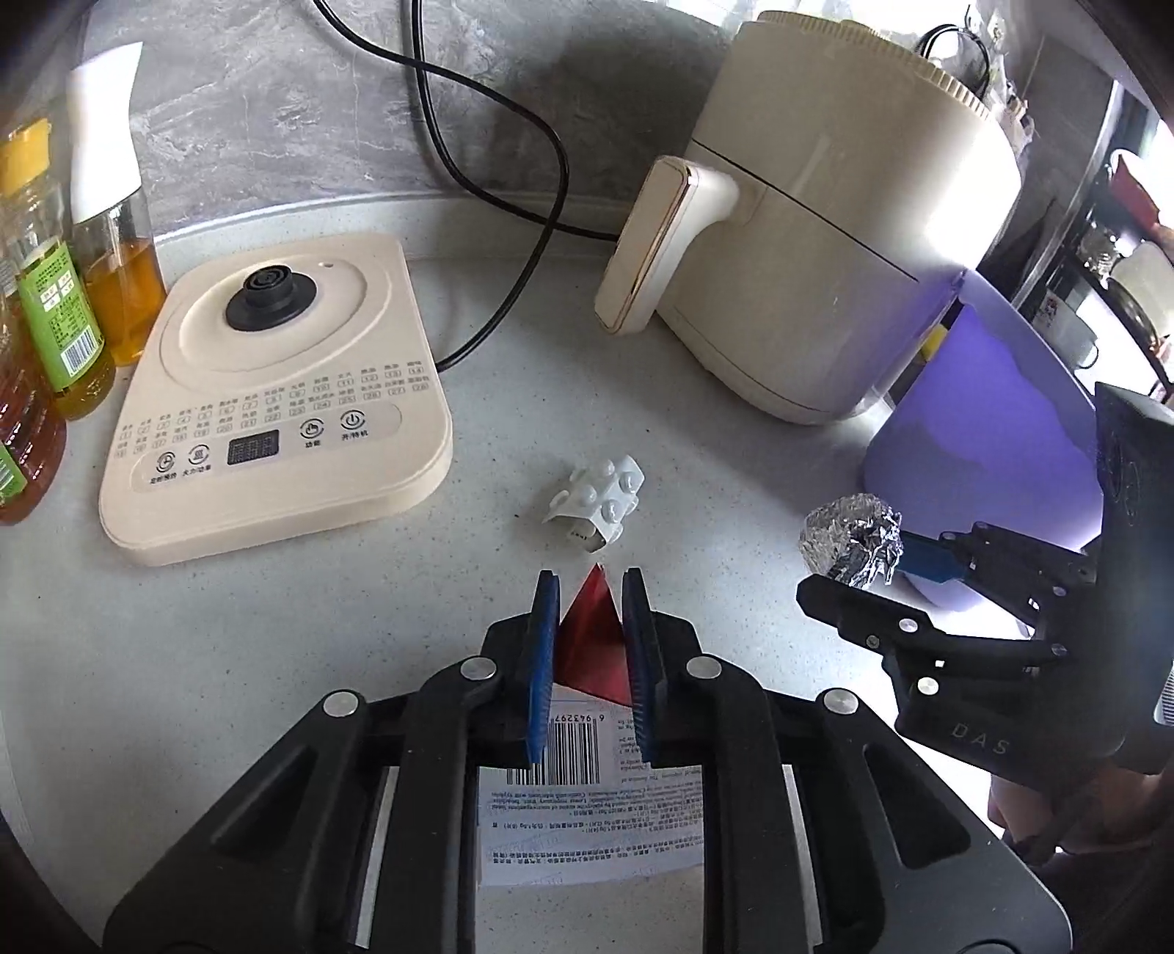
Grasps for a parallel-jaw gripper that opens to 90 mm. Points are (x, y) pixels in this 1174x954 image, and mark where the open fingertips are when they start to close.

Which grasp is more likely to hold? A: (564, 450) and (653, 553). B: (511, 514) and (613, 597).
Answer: A

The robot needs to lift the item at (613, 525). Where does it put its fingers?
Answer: [[543, 475], [646, 538]]

